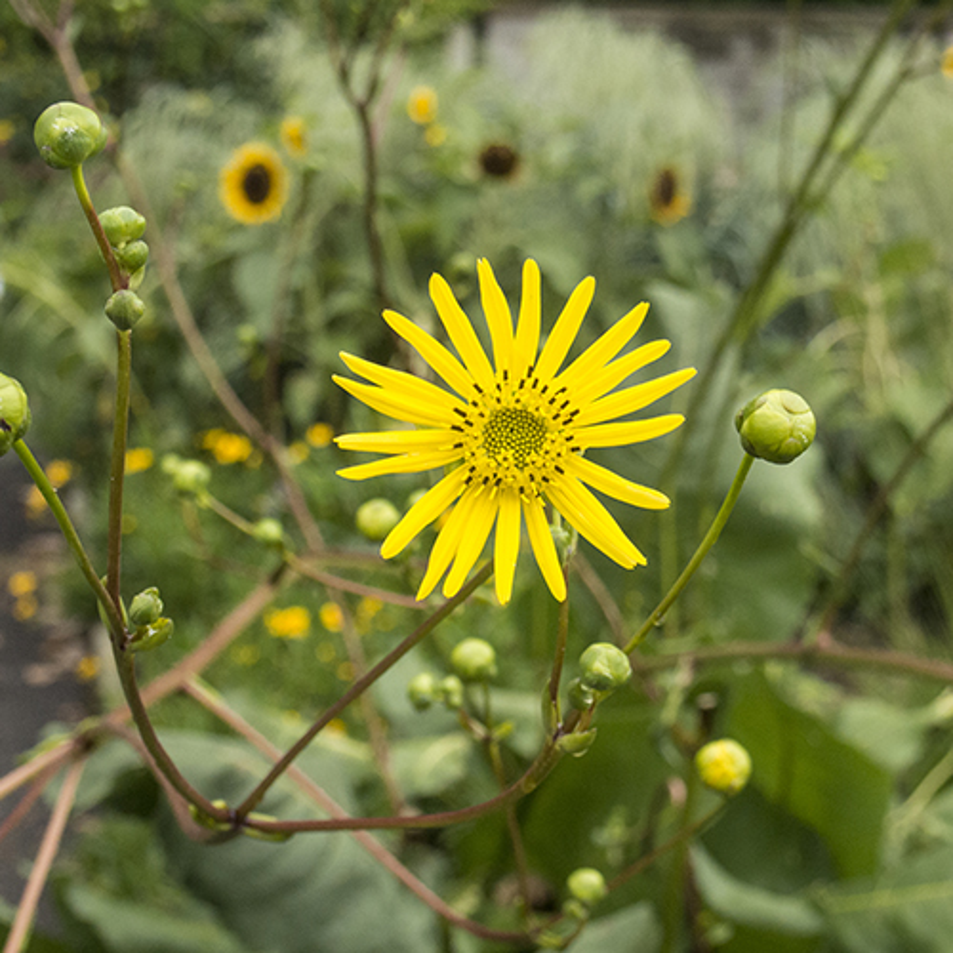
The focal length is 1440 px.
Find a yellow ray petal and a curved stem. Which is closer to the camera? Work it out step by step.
Yellow ray petal: at (633, 399), depth ≈ 30.4 cm
Curved stem: at (698, 553), depth ≈ 27.1 cm
Compare the depths: 27.1 < 30.4
Closer to the camera: curved stem
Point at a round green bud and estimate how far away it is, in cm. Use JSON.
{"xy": [776, 425], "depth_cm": 27.6}
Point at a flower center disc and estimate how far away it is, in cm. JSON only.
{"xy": [513, 435], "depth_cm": 32.5}
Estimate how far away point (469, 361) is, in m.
0.305
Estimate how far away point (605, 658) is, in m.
0.280
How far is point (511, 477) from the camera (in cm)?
31.6
